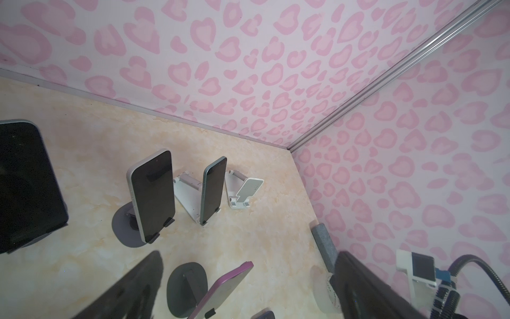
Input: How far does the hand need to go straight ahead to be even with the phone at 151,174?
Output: About 15.6 cm
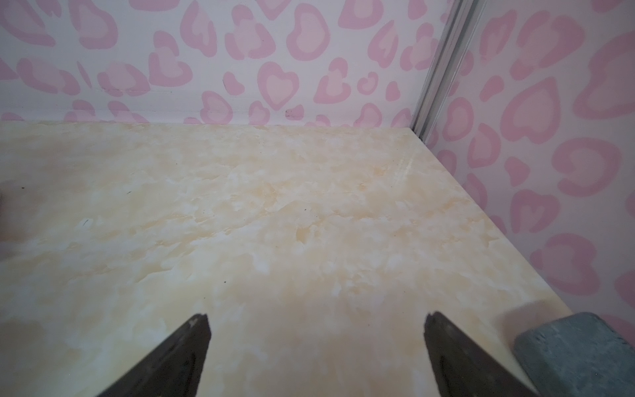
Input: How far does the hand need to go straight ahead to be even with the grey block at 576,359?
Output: About 2.7 cm
